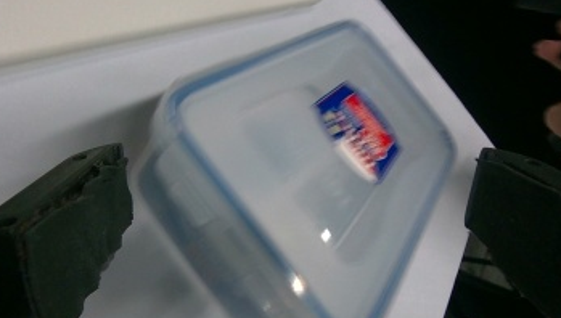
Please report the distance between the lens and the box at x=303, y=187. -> 145 mm
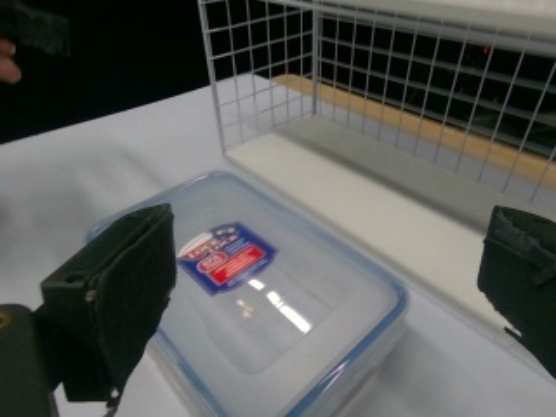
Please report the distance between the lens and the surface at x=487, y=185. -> 390 mm
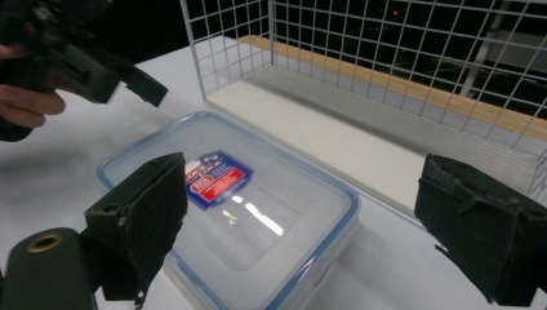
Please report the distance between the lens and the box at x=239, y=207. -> 193 mm
